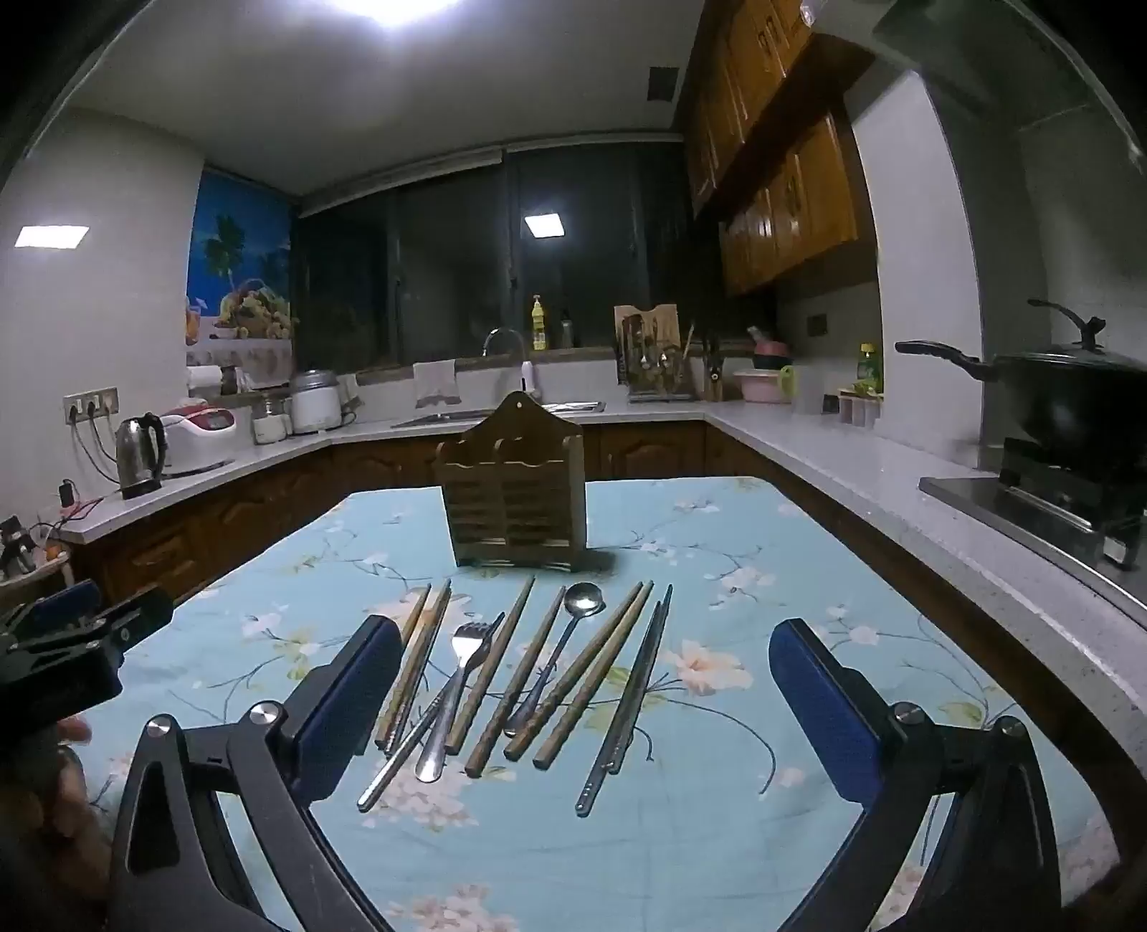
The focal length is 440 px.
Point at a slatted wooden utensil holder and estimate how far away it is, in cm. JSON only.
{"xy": [511, 480], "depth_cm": 44.2}
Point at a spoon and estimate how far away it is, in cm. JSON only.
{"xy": [583, 600], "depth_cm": 39.0}
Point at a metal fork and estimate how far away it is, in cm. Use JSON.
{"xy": [467, 642], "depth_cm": 33.1}
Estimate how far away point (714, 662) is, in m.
0.288
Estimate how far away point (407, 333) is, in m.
2.127
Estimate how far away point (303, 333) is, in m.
2.114
